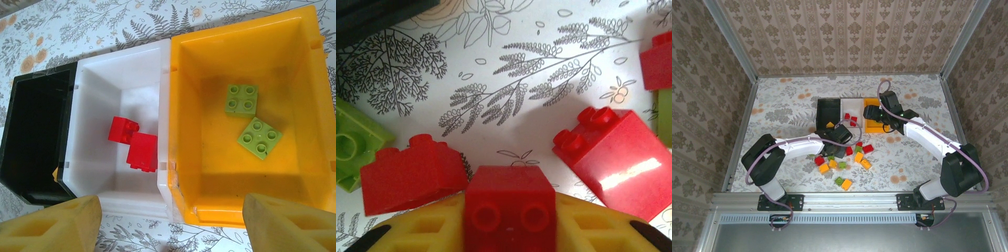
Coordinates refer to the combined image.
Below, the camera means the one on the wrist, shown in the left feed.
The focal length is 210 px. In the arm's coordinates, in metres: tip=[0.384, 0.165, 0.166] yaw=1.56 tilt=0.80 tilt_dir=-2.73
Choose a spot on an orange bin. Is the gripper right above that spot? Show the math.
Orange bin: at (210, 174)
Where the gripper would land: (223, 191)
Gap right in the image ~ -0.013 m
Gap up in the image ~ 0.019 m
Image right, in the arm's axes = (cos(yaw), sin(yaw)) = (cos(1.56), sin(1.56)) = (0.011, 1.000)
Image up, in the arm's axes = (-sin(yaw), cos(yaw)) = (-1.000, 0.011)
Move = gap right * image right + gap up * image up = -0.013 * (0.011, 1.000) + 0.019 * (-1.000, 0.011) = (-0.019, -0.013) m
Goal = tip + move = (0.384, 0.165) + (-0.019, -0.013) = (0.365, 0.152) m
Distance to move = sqrt((-0.019)**2 + (-0.013)**2) = 0.023 m
Lined up (within 0.02 m)? 0.023 >= 0.02, so no
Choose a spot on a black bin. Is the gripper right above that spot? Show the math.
Black bin: at (37, 132)
Where the gripper would land: (223, 191)
Gap right in the image ~ -0.261 m
Gap up in the image ~ 0.087 m
Image right, in the arm's axes = (cos(yaw), sin(yaw)) = (cos(1.56), sin(1.56)) = (0.011, 1.000)
Image up, in the arm's axes = (-sin(yaw), cos(yaw)) = (-1.000, 0.011)
Move = gap right * image right + gap up * image up = -0.261 * (0.011, 1.000) + 0.087 * (-1.000, 0.011) = (-0.090, -0.260) m
Goal = tip + move = (0.384, 0.165) + (-0.090, -0.260) = (0.294, -0.095) m
Distance to move = sqrt((-0.090)**2 + (-0.260)**2) = 0.275 m
Lined up (within 0.02 m)? 0.275 >= 0.02, so no
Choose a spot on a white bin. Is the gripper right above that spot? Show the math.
White bin: at (100, 89)
Where the gripper would land: (223, 191)
Gap right in the image ~ -0.136 m
Gap up in the image ~ 0.128 m
Image right, in the arm's axes = (cos(yaw), sin(yaw)) = (cos(1.56), sin(1.56)) = (0.011, 1.000)
Image up, in the arm's axes = (-sin(yaw), cos(yaw)) = (-1.000, 0.011)
Move = gap right * image right + gap up * image up = -0.136 * (0.011, 1.000) + 0.128 * (-1.000, 0.011) = (-0.129, -0.135) m
Goal = tip + move = (0.384, 0.165) + (-0.129, -0.135) = (0.255, 0.030) m
Distance to move = sqrt((-0.129)**2 + (-0.135)**2) = 0.187 m
Lined up (within 0.02 m)? 0.187 >= 0.02, so no
